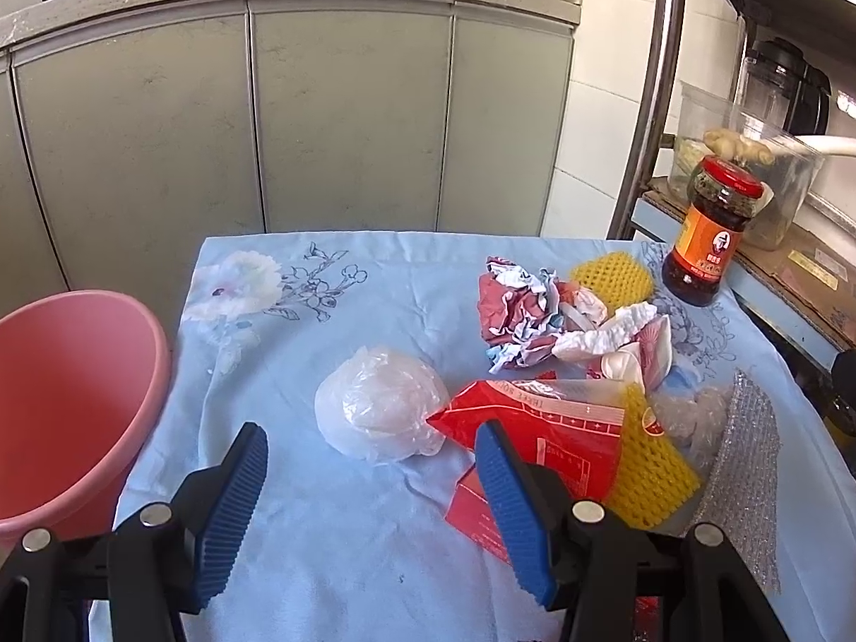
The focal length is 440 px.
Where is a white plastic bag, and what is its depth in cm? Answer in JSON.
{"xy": [381, 405], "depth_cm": 19.2}
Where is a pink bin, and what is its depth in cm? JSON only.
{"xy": [46, 413], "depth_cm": 32.0}
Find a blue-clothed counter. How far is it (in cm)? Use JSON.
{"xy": [306, 581], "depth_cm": 16.7}
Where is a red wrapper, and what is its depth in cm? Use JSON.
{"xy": [547, 441], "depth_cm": 16.4}
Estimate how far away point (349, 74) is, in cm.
68.8
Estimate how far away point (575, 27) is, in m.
0.809
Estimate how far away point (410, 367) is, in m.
0.202
